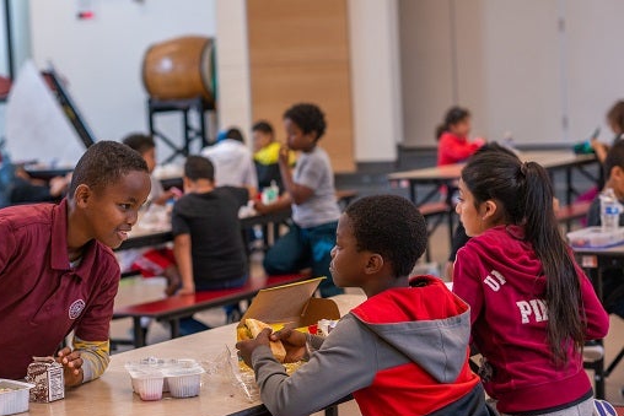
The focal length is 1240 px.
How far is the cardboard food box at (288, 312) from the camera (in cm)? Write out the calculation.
Edges: (236, 327), (337, 306)
True size ≈ 26.1 cm
Size in pixels = √((337 - 236)² + (327 - 306)²) = 103 px
Distance = focal length · true size / size in pixels = 1240 · 26.1 / 103 = 314.2 cm
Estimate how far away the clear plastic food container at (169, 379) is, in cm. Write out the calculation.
Edges: (130, 377), (205, 371)
True size ≈ 16.7 cm
Size in pixels = √((205 - 130)² + (377 - 371)²) = 75 px
Distance = focal length · true size / size in pixels = 1240 · 16.7 / 75 = 276.1 cm
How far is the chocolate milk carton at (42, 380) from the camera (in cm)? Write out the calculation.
Edges: (45, 357), (45, 403)
True size ≈ 10.3 cm
Size in pixels = 403 - 357 = 46 px
Distance = focal length · true size / size in pixels = 1240 · 10.3 / 46 = 277.7 cm
